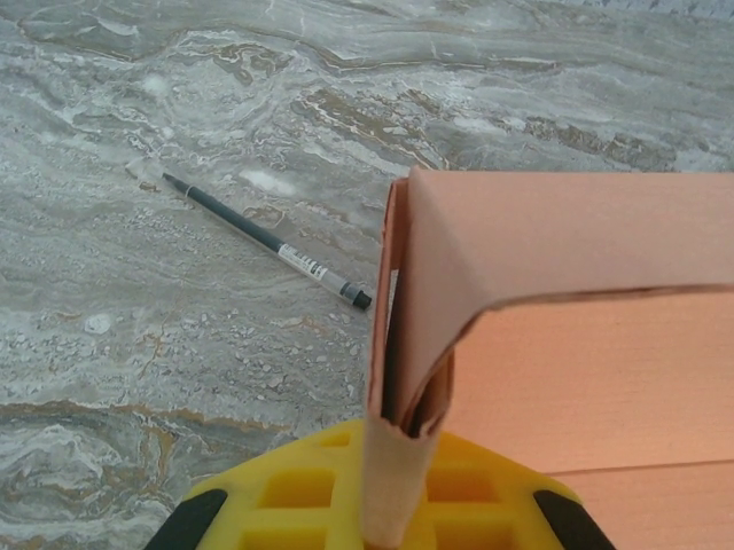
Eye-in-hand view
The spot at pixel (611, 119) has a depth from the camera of 35.3 cm.
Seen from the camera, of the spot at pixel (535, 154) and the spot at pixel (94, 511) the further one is the spot at pixel (535, 154).
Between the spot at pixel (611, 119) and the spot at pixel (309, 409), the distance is 32.5 cm.
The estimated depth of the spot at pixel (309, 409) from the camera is 19.3 cm.
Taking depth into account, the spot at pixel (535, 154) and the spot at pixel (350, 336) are 19.5 cm apart.
